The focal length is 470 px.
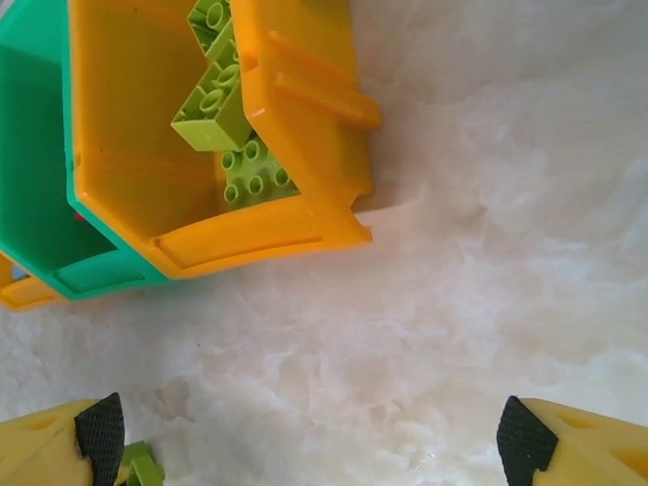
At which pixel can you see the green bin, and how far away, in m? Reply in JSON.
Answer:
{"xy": [26, 181], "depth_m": 0.295}

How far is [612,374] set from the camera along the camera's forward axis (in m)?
0.150

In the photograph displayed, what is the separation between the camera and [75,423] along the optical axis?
77mm

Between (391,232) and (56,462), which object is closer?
(56,462)

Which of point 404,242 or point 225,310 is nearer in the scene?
point 404,242

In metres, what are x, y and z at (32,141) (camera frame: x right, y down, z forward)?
(-0.193, -0.068, 0.301)

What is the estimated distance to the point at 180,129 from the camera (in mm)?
210

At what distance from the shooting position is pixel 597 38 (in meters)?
0.155

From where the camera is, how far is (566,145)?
0.523 feet

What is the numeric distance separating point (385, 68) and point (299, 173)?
79mm

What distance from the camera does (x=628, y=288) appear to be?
14.8 centimetres

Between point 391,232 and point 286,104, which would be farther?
point 391,232

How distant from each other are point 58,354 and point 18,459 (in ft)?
1.297

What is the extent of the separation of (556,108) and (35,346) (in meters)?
0.474

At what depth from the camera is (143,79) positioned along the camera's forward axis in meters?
0.236

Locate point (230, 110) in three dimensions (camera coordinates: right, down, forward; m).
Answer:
(-0.040, -0.056, 0.197)

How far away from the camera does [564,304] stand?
0.159 metres
